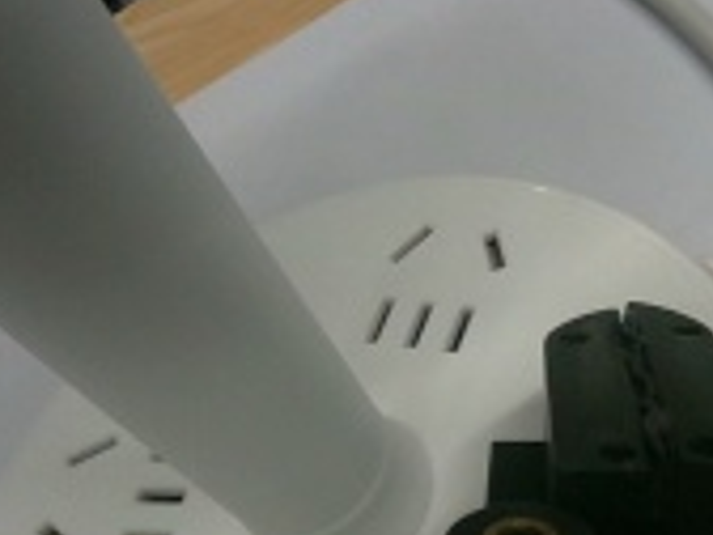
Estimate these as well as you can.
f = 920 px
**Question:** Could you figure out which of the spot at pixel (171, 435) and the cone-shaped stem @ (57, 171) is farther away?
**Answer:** the spot at pixel (171, 435)

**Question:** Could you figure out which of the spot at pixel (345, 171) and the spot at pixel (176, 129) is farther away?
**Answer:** the spot at pixel (345, 171)

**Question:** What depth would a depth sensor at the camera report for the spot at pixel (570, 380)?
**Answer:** approx. 0.088 meters

